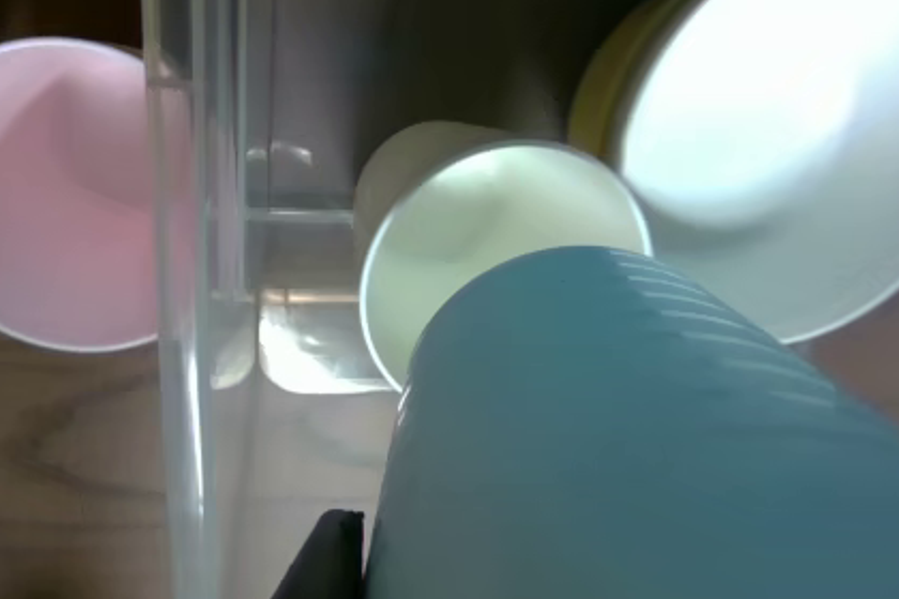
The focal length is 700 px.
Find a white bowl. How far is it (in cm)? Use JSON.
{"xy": [812, 135], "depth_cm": 24.9}
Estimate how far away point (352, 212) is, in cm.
25.8
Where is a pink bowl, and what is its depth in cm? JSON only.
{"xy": [22, 167], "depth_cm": 19.9}
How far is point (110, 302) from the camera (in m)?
0.19
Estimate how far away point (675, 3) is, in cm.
19.5
